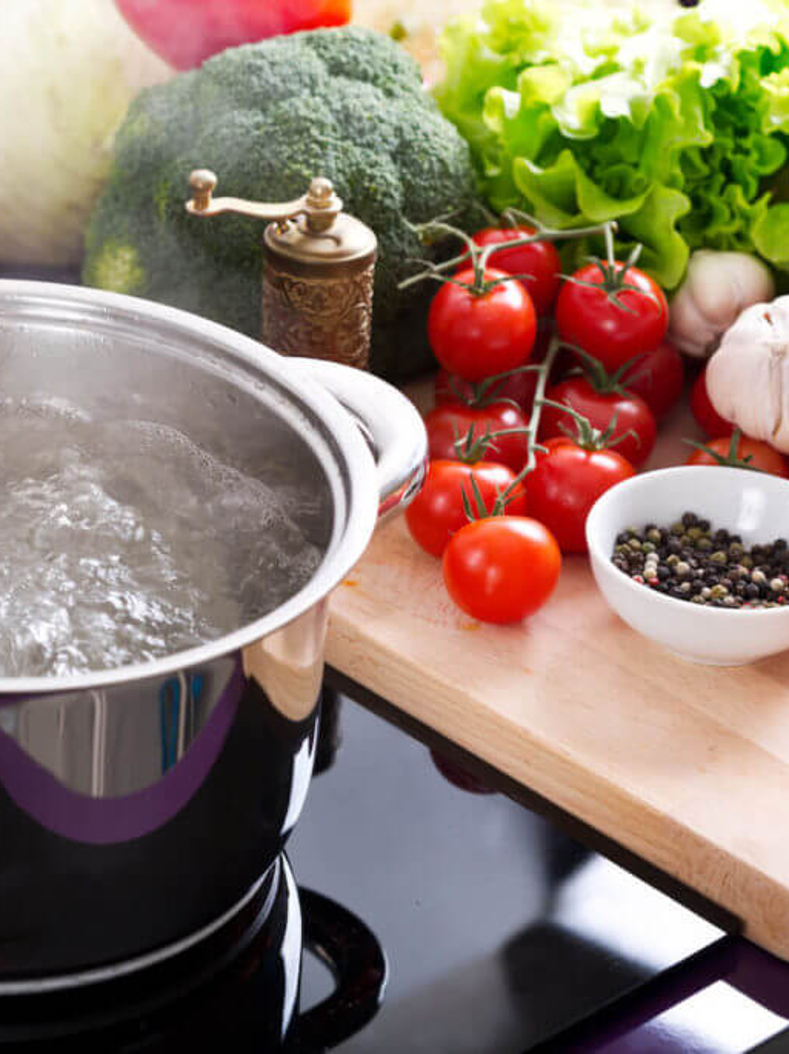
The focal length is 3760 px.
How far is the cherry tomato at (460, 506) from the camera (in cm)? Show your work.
Edge pixels: (405, 508), (526, 508)
Physical span ≈ 4.4 cm
Span in pixels = 526 − 405 = 121 px
Distance = focal length × physical span / span in pixels = 3760 × 4.4 / 121 = 136.7 cm
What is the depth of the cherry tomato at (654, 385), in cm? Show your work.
Edge pixels: (675, 347), (632, 393)
Physical span ≈ 2.5 cm
Span in pixels = √((675 − 632)² + (393 − 347)²) = 63 px
Distance = focal length × physical span / span in pixels = 3760 × 2.5 / 63 = 149.2 cm
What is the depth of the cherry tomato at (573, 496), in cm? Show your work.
Edge pixels: (620, 454), (560, 549)
Physical span ≈ 4.1 cm
Span in pixels = √((620 − 560)² + (549 − 454)²) = 112 px
Distance = focal length × physical span / span in pixels = 3760 × 4.1 / 112 = 137.6 cm
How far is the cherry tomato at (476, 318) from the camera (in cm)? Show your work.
Edge pixels: (482, 267), (482, 382)
Physical span ≈ 4.3 cm
Span in pixels = 382 − 267 = 115 px
Distance = focal length × physical span / span in pixels = 3760 × 4.3 / 115 = 140.6 cm
